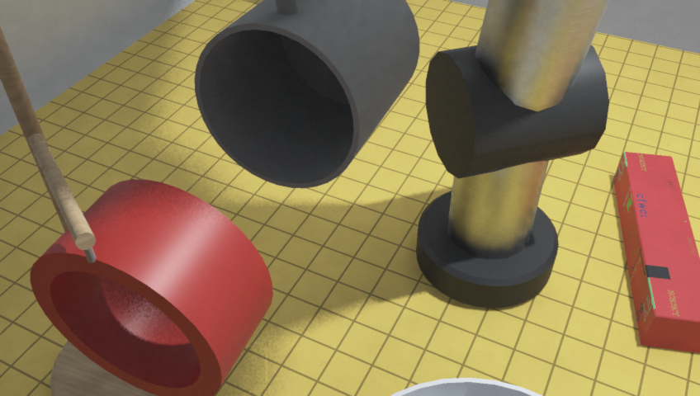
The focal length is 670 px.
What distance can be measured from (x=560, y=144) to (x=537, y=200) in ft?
0.242

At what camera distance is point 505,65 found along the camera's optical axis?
1.343ft

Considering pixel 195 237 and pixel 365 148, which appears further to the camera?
pixel 365 148

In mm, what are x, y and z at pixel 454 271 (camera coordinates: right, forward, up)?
(82, 527, -58)

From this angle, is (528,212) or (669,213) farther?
(669,213)

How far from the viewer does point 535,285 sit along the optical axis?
0.532m

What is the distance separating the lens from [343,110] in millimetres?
417

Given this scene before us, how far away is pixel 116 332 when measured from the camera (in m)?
0.331

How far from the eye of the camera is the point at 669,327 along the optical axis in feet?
1.624

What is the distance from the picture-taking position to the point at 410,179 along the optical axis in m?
0.658

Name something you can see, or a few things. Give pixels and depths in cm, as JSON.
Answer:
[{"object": "box", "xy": [659, 252], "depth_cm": 53.5}]

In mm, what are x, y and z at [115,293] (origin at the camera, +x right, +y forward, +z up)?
(-118, 336, -48)

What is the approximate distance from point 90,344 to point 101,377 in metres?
0.180

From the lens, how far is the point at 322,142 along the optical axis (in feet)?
1.271

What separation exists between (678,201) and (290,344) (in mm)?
350

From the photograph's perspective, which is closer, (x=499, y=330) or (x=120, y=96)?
(x=499, y=330)

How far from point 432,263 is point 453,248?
21 mm

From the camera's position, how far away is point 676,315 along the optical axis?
0.489 meters
